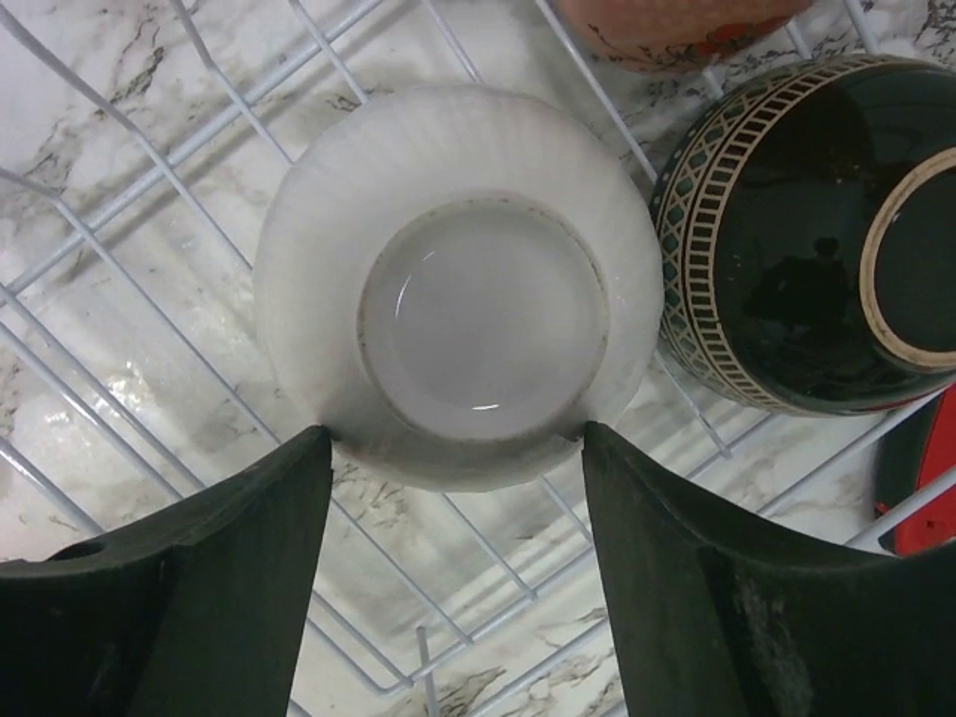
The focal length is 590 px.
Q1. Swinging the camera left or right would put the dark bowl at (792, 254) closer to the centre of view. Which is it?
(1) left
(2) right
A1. 2

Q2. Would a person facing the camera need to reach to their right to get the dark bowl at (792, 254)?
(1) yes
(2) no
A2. 2

